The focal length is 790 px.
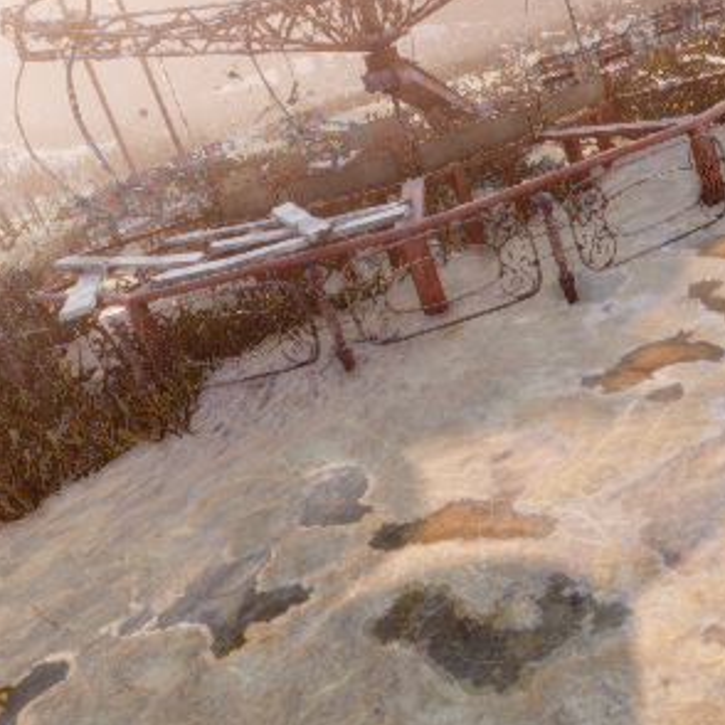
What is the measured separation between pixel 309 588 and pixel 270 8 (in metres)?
10.0

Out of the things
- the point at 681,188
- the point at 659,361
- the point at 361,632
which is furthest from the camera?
the point at 681,188

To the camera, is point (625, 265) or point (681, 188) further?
point (681, 188)

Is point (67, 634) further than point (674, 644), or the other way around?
point (67, 634)

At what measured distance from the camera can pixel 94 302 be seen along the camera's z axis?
8939mm

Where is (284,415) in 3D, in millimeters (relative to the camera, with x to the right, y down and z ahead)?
(-579, 384, 6532)

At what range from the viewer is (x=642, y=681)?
2926 millimetres

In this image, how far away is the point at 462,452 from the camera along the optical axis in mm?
4906

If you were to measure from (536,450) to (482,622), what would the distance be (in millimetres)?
1360

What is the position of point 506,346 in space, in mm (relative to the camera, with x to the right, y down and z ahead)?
(1169, -146, 6216)

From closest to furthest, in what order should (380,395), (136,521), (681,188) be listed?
1. (136,521)
2. (380,395)
3. (681,188)

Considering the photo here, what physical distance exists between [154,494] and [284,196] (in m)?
11.9

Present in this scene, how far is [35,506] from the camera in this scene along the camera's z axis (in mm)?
6476

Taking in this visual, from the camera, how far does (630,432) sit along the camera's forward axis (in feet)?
14.4

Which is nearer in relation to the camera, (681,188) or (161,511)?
(161,511)

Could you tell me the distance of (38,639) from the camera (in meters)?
4.82

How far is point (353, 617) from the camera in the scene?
12.8 ft

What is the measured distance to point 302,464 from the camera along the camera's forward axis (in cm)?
564

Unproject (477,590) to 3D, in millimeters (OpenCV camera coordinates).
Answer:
(547, 1021, 3732)

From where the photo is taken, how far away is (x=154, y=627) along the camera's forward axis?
4.51 metres

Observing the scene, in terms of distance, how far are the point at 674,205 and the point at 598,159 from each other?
130 cm

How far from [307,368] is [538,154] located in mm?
6997

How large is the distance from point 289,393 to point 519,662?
396 cm
